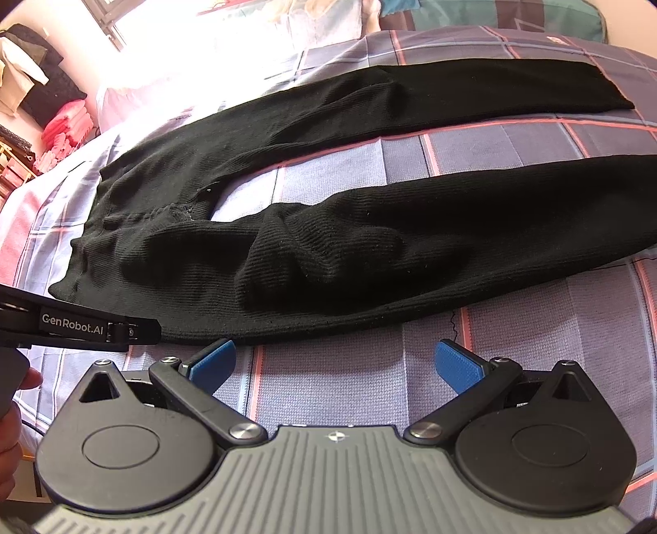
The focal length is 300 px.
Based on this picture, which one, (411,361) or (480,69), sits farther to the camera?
(480,69)

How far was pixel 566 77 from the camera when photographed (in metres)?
0.253

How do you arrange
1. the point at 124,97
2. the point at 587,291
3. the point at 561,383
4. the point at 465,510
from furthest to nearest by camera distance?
1. the point at 124,97
2. the point at 587,291
3. the point at 561,383
4. the point at 465,510

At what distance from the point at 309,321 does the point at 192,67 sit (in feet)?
3.249

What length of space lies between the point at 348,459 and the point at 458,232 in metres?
0.178

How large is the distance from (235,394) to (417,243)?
16.9 cm

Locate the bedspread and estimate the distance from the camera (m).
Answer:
(534, 349), 0.160 m

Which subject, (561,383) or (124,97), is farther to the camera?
(124,97)

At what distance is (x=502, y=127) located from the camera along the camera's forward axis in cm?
24.8

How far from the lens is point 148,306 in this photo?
0.261 metres

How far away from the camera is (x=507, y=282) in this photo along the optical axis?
0.163 metres

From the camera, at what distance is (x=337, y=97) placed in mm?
329

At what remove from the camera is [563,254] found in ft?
0.532

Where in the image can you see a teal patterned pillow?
[513,16]

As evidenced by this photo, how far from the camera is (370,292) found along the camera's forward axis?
19.9 centimetres

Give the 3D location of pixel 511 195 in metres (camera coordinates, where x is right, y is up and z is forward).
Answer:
(0.122, 0.050, 0.186)

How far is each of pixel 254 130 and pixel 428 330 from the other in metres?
0.309

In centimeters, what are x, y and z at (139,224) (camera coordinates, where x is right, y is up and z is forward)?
(-25.6, 5.6, 33.6)

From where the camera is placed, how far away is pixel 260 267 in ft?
0.700
